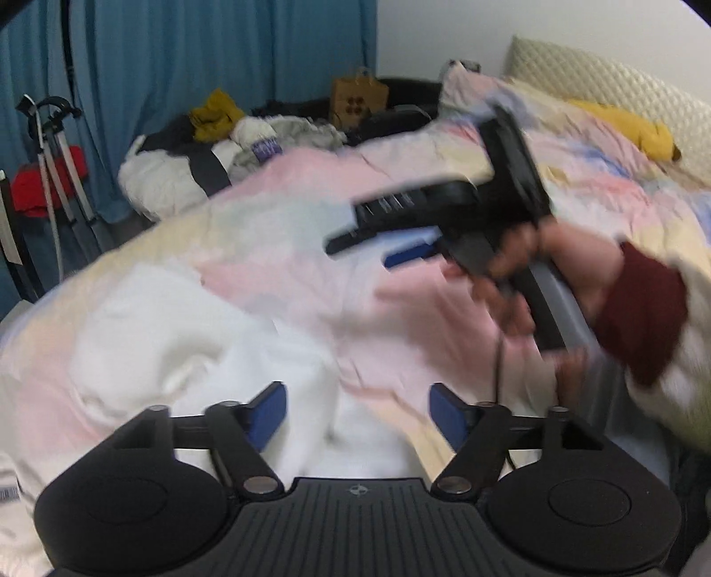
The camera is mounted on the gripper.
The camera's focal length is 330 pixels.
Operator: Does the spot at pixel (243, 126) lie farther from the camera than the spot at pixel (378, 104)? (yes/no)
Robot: No
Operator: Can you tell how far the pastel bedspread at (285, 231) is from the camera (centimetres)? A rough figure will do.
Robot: 56cm
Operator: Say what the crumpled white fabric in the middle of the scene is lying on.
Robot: The crumpled white fabric is lying on a bed with a pastel-coloured cover.
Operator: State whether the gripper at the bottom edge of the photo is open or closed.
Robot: It is open.
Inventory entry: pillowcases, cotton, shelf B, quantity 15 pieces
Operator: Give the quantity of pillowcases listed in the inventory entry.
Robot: The inventory entry lists 15 pieces.
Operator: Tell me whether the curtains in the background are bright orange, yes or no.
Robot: No, the curtains are blue.
